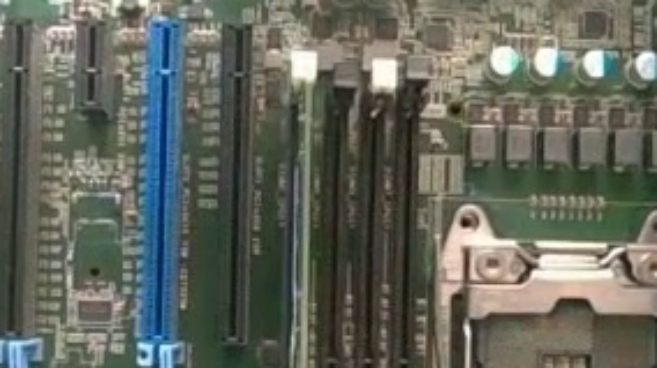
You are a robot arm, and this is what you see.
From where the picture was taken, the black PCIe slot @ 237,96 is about 25.7 centimetres away.
